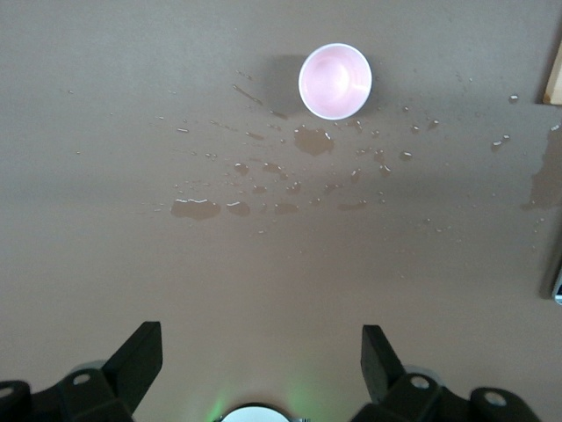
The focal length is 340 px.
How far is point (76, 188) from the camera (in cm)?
49.6
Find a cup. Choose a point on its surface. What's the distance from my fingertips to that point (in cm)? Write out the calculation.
Where the fingertips would meet: at (262, 343), depth ≈ 16.4 cm
Cup: at (334, 80), depth ≈ 43.3 cm
Ahead = object depth - fingertip depth = 43.3 - 16.4 = 26.9 cm
Right of the fingertips ≈ 7.5 cm
Down from the fingertips ≈ -23.3 cm
Distance = √(ahead² + right² + down²) = √(26.9² + 7.5² + (-23.3)²) = 36.4 cm
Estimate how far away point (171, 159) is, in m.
0.478
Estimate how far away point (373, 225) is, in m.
0.516
